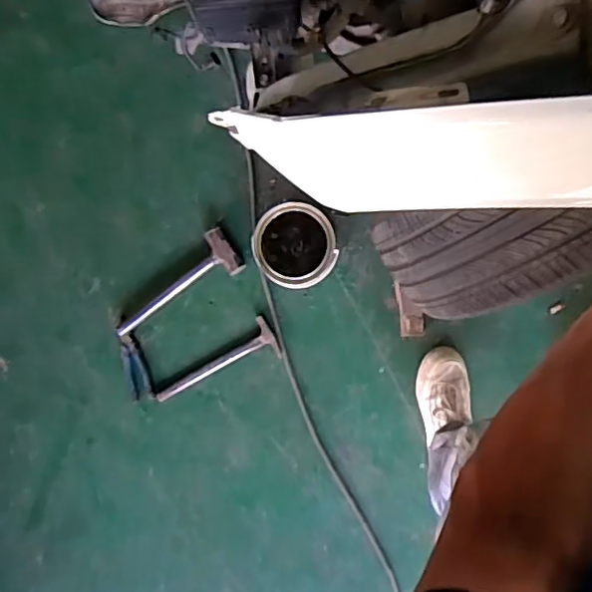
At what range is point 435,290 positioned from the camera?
0.889m

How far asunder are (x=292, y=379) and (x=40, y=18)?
1018 millimetres

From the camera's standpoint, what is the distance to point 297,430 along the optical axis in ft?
4.385

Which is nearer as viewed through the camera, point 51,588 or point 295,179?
point 295,179

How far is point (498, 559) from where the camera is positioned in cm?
31.3

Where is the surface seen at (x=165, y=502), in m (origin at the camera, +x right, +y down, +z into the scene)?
(-0.297, 0.472, 1.377)

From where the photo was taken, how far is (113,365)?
138.1 cm

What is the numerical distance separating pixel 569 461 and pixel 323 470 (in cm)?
103.9

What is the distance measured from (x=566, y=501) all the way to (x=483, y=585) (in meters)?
0.076

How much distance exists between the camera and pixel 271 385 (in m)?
1.346

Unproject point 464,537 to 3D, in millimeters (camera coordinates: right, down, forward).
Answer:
(94, 134, 335)

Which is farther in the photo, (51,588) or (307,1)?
(51,588)

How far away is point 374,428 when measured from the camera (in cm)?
134.0

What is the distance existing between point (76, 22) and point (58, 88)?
15.6 cm

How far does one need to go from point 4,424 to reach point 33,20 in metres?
0.935

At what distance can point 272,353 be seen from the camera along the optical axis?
134.3 cm

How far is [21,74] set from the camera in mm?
1417

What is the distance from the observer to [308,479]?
133.4 cm

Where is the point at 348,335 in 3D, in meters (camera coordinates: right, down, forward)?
(0.117, 0.088, 1.347)

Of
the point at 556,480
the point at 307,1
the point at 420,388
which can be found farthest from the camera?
the point at 420,388

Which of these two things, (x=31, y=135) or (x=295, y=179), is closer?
(x=295, y=179)

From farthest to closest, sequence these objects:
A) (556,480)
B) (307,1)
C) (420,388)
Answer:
(420,388) → (307,1) → (556,480)

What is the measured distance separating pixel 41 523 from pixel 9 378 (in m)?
0.336
